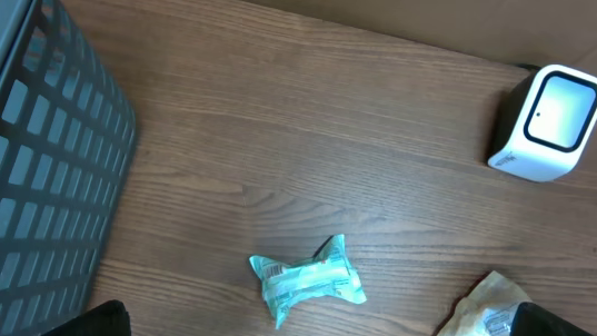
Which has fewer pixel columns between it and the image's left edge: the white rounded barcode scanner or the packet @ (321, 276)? the packet
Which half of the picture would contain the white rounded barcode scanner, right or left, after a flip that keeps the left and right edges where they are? right
